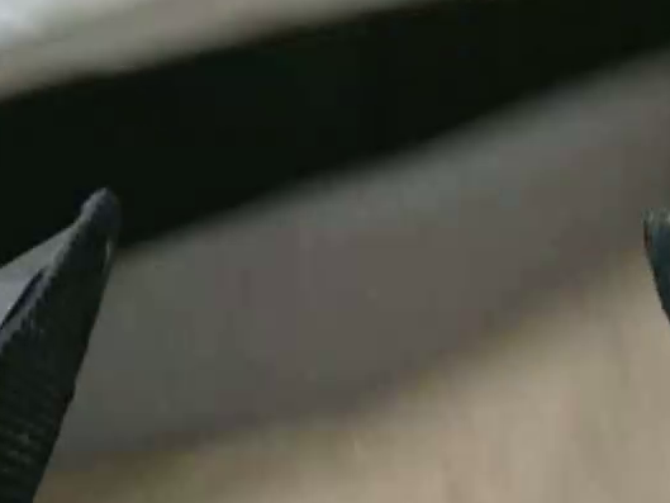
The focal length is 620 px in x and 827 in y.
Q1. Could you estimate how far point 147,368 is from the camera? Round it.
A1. I'd estimate 52 cm.

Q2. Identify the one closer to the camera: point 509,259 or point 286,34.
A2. It's point 286,34.

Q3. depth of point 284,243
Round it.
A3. Its depth is about 51 cm.

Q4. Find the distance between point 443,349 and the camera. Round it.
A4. It's about 60 cm away.

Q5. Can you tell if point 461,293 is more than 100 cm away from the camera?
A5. no

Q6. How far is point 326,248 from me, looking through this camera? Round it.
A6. Maybe 52 cm.

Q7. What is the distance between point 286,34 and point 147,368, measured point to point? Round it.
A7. My estimate is 24 cm.

